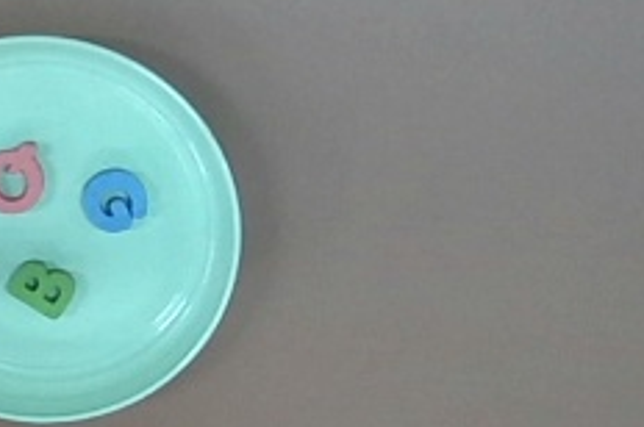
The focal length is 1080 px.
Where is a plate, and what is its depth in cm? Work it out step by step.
Location: (40, 203)
Opposite edges: (38, 37), (38, 420)
Size in pixels = 420 - 37 = 383 px
True size ~ 19.6 cm
Depth = focal length * true size / size in pixels = 1080 * 19.6 / 383 = 55.3 cm
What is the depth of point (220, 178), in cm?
52.3
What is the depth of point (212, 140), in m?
0.515
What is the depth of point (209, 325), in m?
0.543
